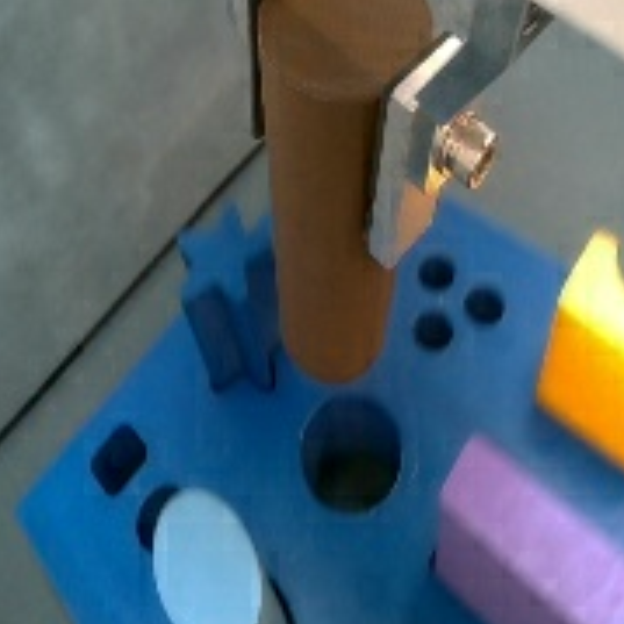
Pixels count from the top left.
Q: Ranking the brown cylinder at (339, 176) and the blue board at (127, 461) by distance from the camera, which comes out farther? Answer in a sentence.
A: When the brown cylinder at (339, 176) and the blue board at (127, 461) are compared by camera distance, the farther is the blue board.
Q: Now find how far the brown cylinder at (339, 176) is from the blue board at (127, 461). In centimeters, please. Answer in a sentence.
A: The distance of the blue board at (127, 461) from the brown cylinder at (339, 176) is about 19.2cm.
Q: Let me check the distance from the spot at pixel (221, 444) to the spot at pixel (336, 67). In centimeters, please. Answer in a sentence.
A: A string stretched from the spot at pixel (221, 444) to the spot at pixel (336, 67) would measure 16.3cm.
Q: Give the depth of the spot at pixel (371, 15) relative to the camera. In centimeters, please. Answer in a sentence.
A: The estimated depth of the spot at pixel (371, 15) from the camera is 12.0cm.
